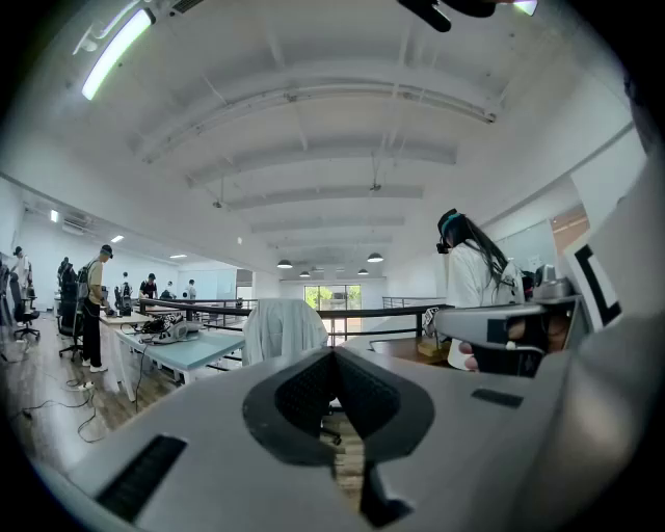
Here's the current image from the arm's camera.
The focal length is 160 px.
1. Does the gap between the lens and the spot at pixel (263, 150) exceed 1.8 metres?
yes
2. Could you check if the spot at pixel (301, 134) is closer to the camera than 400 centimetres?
yes
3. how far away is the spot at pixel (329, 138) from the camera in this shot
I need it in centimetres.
232.2 centimetres
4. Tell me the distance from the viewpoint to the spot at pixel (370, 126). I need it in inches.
80.9 inches
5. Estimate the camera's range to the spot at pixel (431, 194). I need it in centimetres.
359.2 centimetres
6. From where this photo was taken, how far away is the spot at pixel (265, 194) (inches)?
152.6 inches
